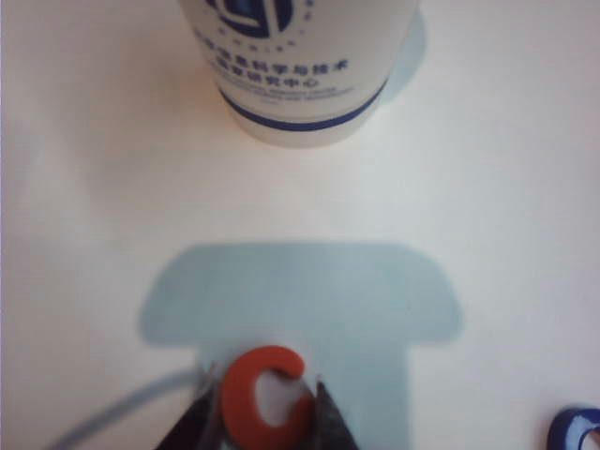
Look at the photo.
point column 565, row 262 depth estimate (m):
0.118
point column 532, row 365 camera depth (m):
0.108
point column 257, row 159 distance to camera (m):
0.130
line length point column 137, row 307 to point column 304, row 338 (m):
0.045
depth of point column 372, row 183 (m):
0.127
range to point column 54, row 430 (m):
0.103
